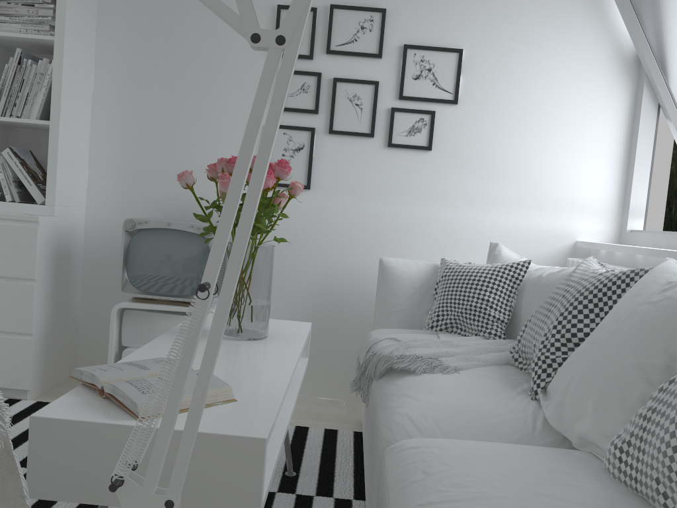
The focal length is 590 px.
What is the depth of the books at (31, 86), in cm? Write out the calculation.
Endpoints: (39, 60), (22, 118)
Actual size ≈ 28.7 cm
Size in the image = sqrt((39 - 22)^2 + (118 - 60)^2) = 60 px
Distance = focal length * actual size / size in the image = 590 * 28.7 / 60 = 282.2 cm
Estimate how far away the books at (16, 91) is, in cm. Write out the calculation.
Endpoints: (24, 59), (6, 116)
Actual size ≈ 28.5 cm
Size in the image = sqrt((24 - 6)^2 + (116 - 59)^2) = 60 px
Distance = focal length * actual size / size in the image = 590 * 28.5 / 60 = 280.2 cm
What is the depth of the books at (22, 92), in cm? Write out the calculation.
Endpoints: (32, 63), (14, 117)
Actual size ≈ 26.8 cm
Size in the image = sqrt((32 - 14)^2 + (117 - 63)^2) = 57 px
Distance = focal length * actual size / size in the image = 590 * 26.8 / 57 = 277.4 cm
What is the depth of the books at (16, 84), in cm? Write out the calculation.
Endpoints: (25, 58), (6, 116)
Actual size ≈ 29.0 cm
Size in the image = sqrt((25 - 6)^2 + (116 - 58)^2) = 61 px
Distance = focal length * actual size / size in the image = 590 * 29.0 / 61 = 280.5 cm
